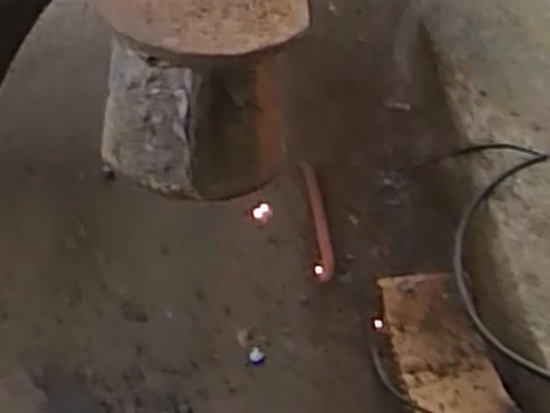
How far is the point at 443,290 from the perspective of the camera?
82.2cm

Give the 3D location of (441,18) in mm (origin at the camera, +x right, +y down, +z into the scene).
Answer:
(184, -209, 962)

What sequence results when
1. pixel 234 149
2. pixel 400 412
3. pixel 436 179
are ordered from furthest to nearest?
pixel 436 179 → pixel 400 412 → pixel 234 149

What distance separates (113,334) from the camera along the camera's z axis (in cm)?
79.2

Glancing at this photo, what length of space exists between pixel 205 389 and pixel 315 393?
96 mm

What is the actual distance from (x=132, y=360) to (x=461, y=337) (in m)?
0.298

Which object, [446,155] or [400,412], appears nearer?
[400,412]

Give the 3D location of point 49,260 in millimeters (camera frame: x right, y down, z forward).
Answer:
(-220, 53, 843)

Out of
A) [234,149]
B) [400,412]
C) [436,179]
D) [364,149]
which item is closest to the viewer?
[234,149]

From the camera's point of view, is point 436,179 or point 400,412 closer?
point 400,412

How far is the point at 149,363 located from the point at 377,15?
57.1cm

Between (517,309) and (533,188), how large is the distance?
0.433 feet

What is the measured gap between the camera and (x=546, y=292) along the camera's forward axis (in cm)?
72.6

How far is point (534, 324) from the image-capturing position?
70.5cm

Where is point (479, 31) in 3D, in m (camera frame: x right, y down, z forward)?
(0.224, -0.192, 0.946)

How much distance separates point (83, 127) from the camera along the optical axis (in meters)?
0.962

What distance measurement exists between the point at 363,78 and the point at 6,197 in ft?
1.414

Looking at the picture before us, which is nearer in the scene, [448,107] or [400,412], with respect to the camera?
[400,412]

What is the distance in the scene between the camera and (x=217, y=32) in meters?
0.496

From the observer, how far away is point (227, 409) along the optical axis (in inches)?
29.37

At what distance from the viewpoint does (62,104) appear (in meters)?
0.990

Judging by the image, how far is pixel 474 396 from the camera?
73.3cm

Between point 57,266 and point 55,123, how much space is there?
0.650 feet
